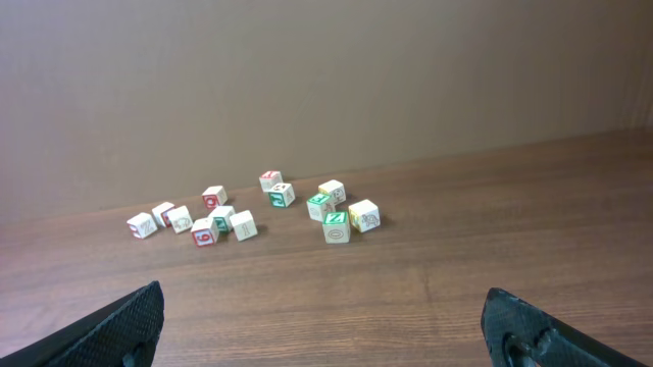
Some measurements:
Prompt: How far would the fingers have to move in a straight line to touch the mostly plain white cube seen at (243, 223)? Measure in cm. A rough figure will do.
Response: approximately 40 cm

Prompt: would 20 cm of forward travel leave the gripper short of the dog cube seen at (363, 210)
Response: yes

Prompt: which way to nudge the arm for the dog cube seen at (363, 210), left or right
Response: right

